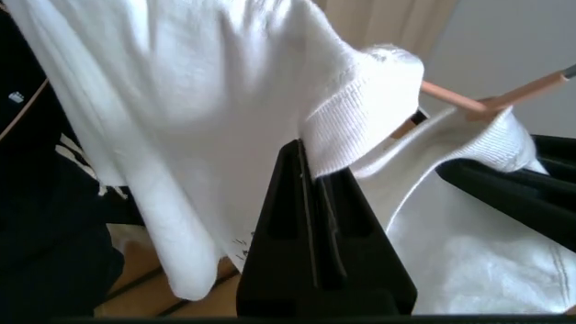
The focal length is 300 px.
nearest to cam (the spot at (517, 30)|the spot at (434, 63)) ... spot at (517, 30)
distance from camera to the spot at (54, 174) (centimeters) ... 37.8
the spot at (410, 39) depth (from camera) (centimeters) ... 101.9
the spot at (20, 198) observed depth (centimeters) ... 34.7
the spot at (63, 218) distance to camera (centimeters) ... 42.6
